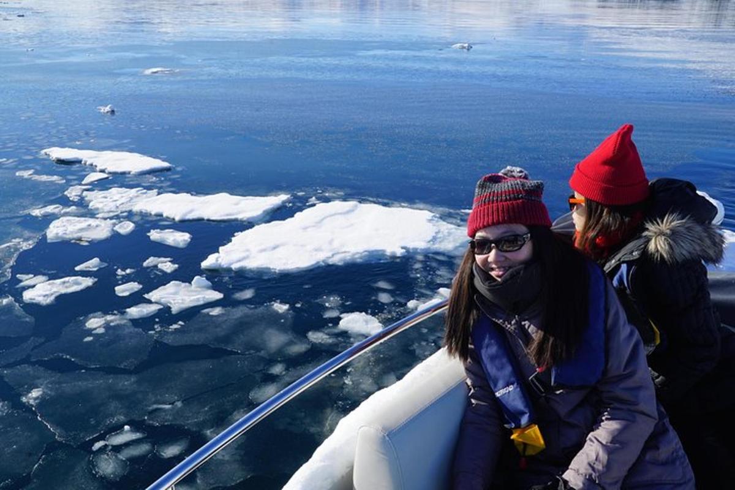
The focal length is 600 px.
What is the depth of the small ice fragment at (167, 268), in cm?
511.3
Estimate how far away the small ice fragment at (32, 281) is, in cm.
484.0
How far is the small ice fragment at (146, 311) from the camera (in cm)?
445.3
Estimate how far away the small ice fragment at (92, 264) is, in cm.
512.1
